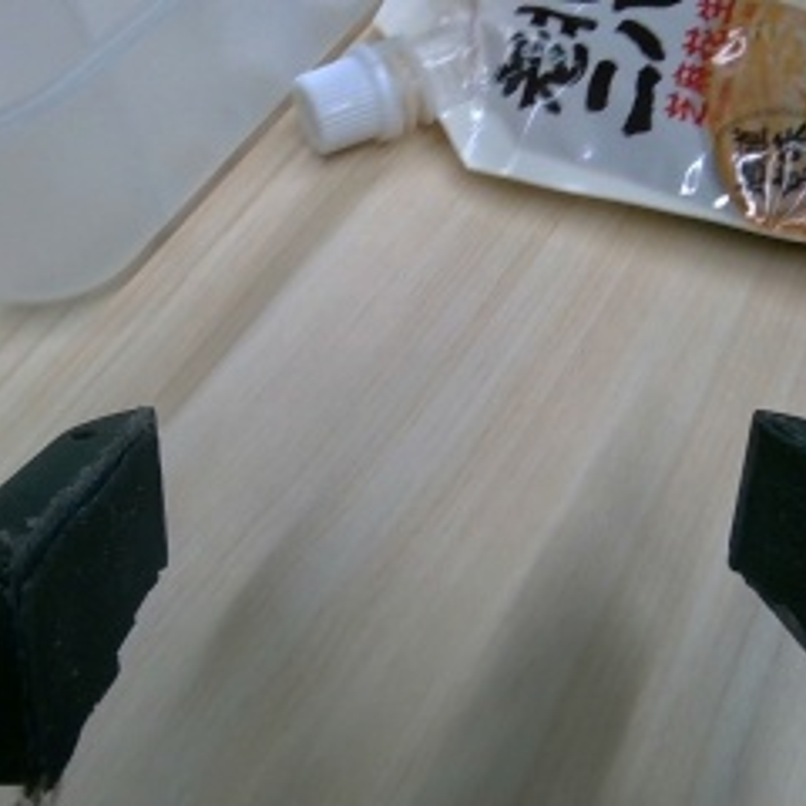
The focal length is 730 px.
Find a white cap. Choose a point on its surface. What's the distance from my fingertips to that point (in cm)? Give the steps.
Where the fingertips would meet: at (448, 451), depth ≈ 11.4 cm
White cap: at (347, 99), depth ≈ 15.5 cm
Forward = object depth - fingertip depth = 15.5 - 11.4 = 4.1 cm
Right of the fingertips ≈ -1.8 cm
Down from the fingertips ≈ -7.2 cm
Total distance = √(forward² + right² + down²) = √(4.1² + (-1.8)² + (-7.2)²) = 8.5 cm
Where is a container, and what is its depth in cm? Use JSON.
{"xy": [18, 129], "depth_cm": 12.7}
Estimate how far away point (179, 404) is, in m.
0.14
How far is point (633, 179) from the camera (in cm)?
15.1
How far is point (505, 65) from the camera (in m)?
0.16
